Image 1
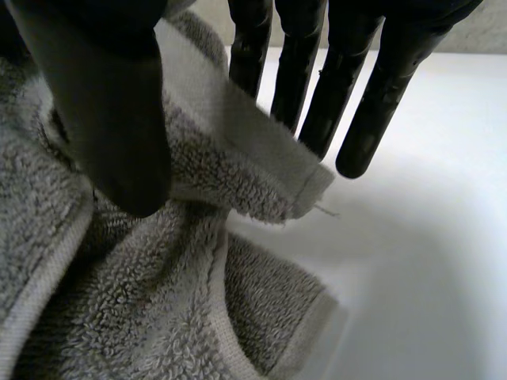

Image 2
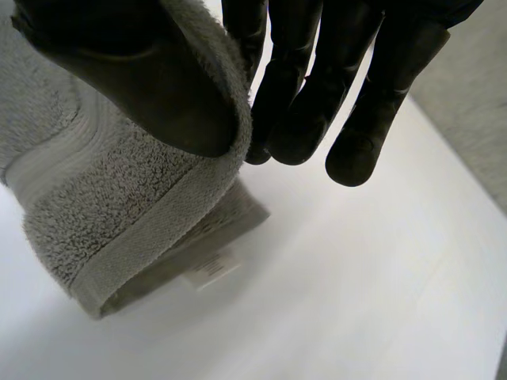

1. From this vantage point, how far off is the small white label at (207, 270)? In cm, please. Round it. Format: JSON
{"value_cm": 25}
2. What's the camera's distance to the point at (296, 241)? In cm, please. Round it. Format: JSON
{"value_cm": 30}
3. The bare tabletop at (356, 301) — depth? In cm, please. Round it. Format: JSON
{"value_cm": 31}
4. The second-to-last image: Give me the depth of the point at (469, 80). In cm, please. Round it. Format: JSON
{"value_cm": 38}
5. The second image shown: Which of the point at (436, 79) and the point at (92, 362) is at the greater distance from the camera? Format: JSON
{"value": "point at (436, 79)"}
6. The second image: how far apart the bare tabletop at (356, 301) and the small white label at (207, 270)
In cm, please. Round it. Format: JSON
{"value_cm": 16}
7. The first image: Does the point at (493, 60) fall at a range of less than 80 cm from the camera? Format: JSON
{"value": true}
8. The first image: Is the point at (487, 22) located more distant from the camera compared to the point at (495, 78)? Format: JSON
{"value": true}
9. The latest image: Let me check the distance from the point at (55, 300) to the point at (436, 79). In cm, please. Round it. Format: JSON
{"value_cm": 66}
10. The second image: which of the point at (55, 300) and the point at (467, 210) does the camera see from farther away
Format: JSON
{"value": "point at (467, 210)"}
